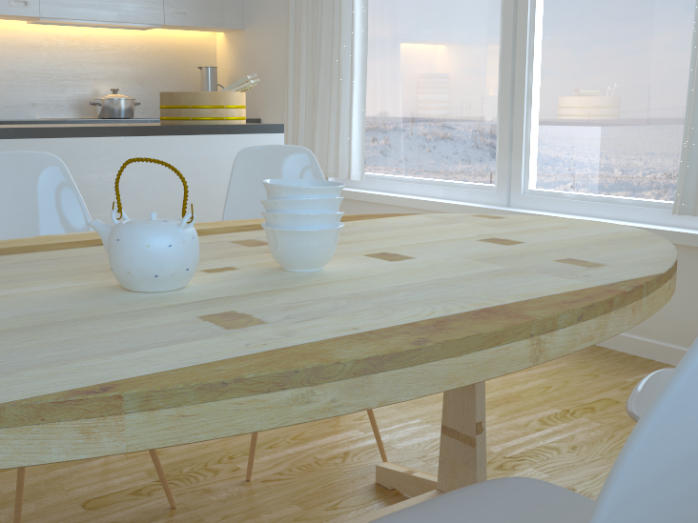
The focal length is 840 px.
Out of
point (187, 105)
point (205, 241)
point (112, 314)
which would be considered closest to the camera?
point (112, 314)

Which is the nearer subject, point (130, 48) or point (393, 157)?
point (393, 157)

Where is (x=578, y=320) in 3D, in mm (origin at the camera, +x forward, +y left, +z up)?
(1262, -336, -86)

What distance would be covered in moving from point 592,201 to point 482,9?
44.4 inches

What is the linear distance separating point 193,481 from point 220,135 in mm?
1590

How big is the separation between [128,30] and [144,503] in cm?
414

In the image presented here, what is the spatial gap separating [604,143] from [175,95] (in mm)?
1850

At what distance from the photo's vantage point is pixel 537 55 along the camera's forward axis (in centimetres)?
393

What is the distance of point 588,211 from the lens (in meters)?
3.76

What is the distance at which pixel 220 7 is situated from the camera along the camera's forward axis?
5554mm

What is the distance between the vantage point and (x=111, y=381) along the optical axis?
0.90 m

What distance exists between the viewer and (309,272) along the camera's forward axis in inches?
59.0

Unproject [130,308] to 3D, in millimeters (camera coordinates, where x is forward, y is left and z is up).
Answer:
(1224, 321, -68)

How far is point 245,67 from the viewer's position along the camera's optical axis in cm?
573

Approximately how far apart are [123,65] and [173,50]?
390 millimetres

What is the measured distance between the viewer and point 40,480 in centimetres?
231

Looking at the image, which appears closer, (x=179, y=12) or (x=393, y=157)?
(x=393, y=157)

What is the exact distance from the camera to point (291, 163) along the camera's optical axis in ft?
8.95

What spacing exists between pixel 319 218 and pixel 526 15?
9.18ft

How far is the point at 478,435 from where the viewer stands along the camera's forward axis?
1.97 meters

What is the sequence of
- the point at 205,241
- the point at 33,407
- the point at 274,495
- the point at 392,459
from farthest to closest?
the point at 392,459, the point at 274,495, the point at 205,241, the point at 33,407

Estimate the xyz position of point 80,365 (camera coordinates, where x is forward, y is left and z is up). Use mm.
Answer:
(950, 306, -118)

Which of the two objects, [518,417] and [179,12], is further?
[179,12]
